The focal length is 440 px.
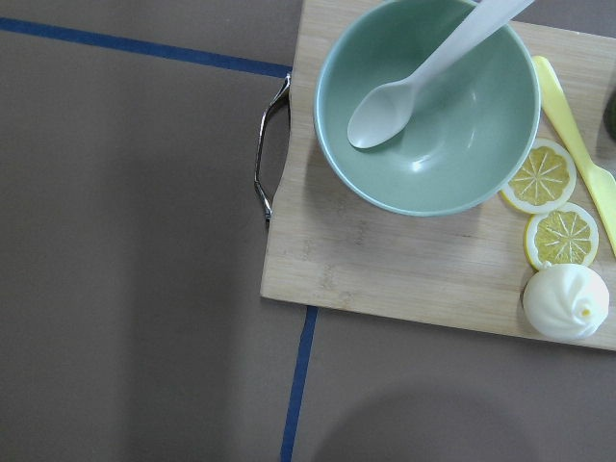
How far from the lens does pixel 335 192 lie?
0.35 m

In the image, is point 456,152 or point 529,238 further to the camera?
point 529,238

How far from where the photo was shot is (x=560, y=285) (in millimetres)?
327

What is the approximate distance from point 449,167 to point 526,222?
0.09 m

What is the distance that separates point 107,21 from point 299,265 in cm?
24.5

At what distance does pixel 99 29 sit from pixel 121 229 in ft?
0.52

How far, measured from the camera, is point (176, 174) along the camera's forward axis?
0.36 m

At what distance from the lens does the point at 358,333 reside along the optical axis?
0.36 m

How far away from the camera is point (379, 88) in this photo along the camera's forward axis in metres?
0.30

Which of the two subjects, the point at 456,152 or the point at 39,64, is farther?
the point at 39,64

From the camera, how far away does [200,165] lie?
35.6 cm

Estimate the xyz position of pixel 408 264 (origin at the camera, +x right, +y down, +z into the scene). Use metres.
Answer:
(0.079, 0.028, 0.353)

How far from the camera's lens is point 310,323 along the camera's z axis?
0.36 metres

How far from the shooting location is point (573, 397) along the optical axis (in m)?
0.37

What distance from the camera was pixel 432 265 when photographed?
1.159 feet

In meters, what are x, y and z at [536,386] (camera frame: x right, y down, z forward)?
(0.188, 0.130, 0.366)

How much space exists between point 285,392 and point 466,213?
20.6 cm

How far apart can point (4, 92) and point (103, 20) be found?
0.10 meters

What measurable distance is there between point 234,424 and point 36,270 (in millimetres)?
205

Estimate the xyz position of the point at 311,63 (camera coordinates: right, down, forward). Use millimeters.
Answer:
(2, -128, 341)
